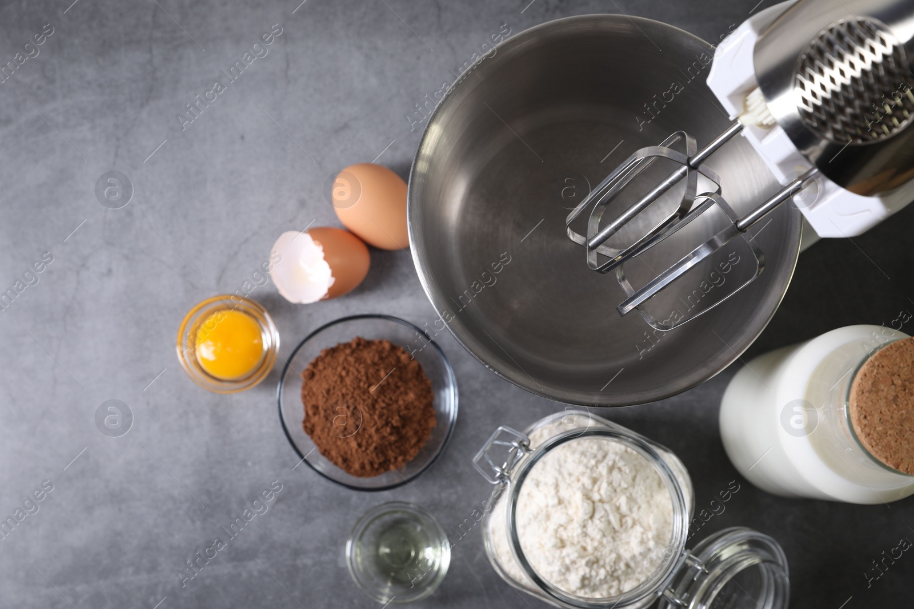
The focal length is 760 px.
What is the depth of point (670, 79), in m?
0.380
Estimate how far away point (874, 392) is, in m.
0.343
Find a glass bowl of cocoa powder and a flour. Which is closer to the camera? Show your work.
Glass bowl of cocoa powder: pixel (368, 401), depth ~ 43.9 cm
Flour: pixel (588, 516), depth ~ 37.7 cm
Compare the depths: 37.7 < 43.9
Closer to the camera: flour
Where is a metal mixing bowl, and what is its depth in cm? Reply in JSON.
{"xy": [526, 209], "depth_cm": 41.4}
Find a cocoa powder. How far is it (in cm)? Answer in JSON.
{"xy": [368, 406], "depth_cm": 43.9}
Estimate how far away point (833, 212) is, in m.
0.300
